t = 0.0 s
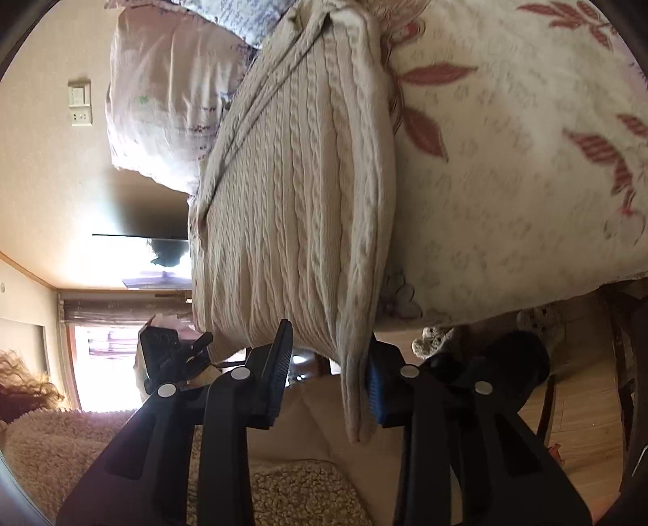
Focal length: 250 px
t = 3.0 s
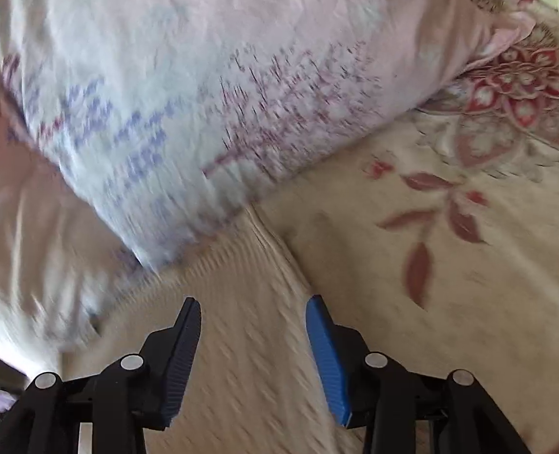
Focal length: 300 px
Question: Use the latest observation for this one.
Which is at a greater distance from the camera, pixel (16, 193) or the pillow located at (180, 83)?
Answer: pixel (16, 193)

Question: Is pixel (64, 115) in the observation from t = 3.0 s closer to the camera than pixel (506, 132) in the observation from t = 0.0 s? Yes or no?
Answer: No

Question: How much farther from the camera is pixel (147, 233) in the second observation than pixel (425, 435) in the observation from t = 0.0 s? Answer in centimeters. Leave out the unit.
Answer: 20.6

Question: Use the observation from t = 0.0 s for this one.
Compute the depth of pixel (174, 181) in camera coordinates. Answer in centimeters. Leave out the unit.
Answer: 59.4

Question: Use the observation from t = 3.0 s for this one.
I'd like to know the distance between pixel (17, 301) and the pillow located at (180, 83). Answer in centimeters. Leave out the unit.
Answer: 35.0

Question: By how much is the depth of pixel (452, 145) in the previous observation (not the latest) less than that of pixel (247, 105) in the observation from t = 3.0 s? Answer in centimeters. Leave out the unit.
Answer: 9.6

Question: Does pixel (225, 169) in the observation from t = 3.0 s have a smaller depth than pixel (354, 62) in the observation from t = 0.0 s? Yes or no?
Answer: No

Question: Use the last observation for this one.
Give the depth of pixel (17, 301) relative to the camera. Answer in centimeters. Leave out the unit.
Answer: 27.2

